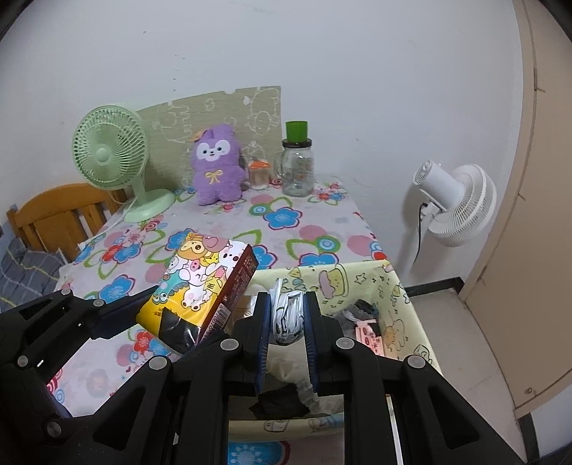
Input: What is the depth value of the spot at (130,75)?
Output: 18.1 inches
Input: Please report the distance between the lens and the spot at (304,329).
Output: 4.2 inches
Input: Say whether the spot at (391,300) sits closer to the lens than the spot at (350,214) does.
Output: yes
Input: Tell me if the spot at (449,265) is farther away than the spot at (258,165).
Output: yes
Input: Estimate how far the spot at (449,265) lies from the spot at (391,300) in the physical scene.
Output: 44.8 inches
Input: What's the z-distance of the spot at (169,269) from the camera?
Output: 5.0 inches
